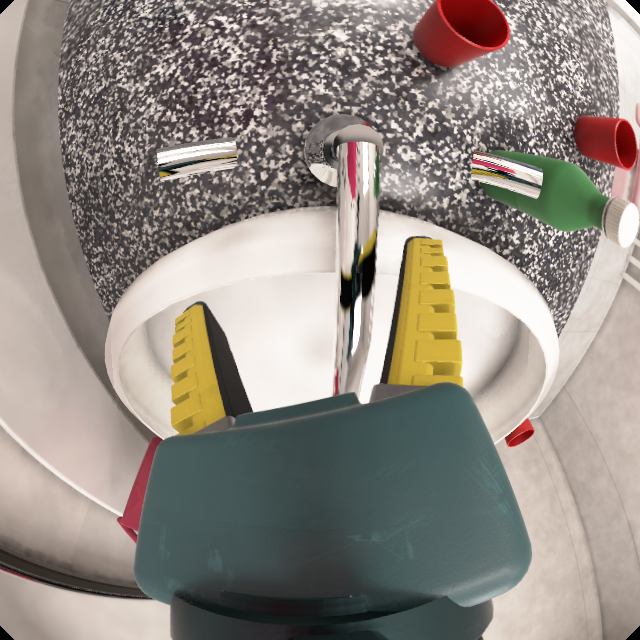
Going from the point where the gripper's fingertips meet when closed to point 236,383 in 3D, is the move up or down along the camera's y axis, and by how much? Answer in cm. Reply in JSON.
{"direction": "down", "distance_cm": 4.2}

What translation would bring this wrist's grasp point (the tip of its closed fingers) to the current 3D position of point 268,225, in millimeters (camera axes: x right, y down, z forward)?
(-30, -52, 41)

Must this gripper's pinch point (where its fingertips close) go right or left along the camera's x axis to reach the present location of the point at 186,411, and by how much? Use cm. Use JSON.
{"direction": "left", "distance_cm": 3.6}

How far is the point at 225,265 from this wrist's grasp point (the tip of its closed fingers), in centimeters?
7.2

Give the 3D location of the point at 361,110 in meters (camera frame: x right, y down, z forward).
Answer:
(0.040, -0.203, 0.201)

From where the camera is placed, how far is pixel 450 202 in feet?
0.820

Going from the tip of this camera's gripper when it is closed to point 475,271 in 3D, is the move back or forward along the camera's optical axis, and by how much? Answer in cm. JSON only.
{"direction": "forward", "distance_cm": 3.3}

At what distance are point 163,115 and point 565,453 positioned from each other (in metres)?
3.171

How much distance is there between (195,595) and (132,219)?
0.366 m

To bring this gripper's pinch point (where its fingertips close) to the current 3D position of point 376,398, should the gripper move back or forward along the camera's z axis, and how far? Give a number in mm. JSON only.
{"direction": "back", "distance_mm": 80}

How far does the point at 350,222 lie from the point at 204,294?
0.264 meters

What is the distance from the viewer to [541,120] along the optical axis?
171 mm

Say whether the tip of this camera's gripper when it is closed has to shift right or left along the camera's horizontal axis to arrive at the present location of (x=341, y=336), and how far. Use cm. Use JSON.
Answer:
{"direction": "right", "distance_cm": 1.8}

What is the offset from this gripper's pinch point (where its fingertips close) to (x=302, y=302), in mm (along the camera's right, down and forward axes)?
(-14, -6, 183)

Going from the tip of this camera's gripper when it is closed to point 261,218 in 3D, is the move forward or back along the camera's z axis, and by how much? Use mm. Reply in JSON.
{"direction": "forward", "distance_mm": 66}

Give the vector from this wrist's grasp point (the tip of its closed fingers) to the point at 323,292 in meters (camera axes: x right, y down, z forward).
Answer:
(0.011, -0.017, 0.174)

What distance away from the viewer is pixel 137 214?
26.0cm

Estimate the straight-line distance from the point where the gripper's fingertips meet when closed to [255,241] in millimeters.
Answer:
61

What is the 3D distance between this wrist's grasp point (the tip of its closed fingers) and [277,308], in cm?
19.4

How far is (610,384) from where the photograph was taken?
3.802 feet
